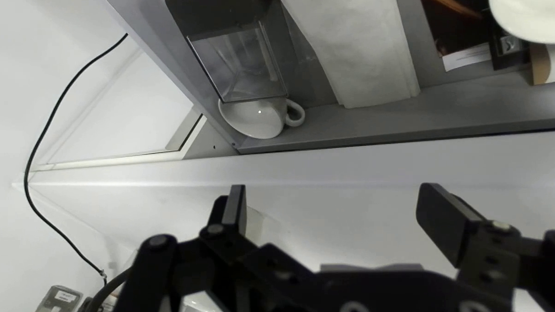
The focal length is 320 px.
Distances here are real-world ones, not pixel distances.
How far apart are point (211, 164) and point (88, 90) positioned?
753 mm

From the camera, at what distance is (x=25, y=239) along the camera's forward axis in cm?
78.7

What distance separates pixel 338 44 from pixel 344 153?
5.97 inches

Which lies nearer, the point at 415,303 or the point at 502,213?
the point at 415,303

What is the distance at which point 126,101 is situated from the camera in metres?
0.71

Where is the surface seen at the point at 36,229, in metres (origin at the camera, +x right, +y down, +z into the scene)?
(-0.630, 0.193, 0.803)

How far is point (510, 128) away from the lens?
29.2 centimetres

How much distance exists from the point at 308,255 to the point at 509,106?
25.7 centimetres

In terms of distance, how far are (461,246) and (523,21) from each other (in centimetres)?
17.3

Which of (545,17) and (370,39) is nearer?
(545,17)

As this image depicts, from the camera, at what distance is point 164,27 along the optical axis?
395 mm

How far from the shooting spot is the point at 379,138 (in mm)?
365

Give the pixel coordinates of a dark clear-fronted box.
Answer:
(240, 59)

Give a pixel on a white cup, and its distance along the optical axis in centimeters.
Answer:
[259,119], 47.0 centimeters

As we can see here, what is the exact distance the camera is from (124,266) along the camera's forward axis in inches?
37.31

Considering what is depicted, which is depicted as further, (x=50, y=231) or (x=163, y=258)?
(x=50, y=231)

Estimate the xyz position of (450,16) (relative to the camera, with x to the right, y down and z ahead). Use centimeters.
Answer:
(15.9, -12.9, 29.6)

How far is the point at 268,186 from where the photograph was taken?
275 mm

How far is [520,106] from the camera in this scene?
294mm
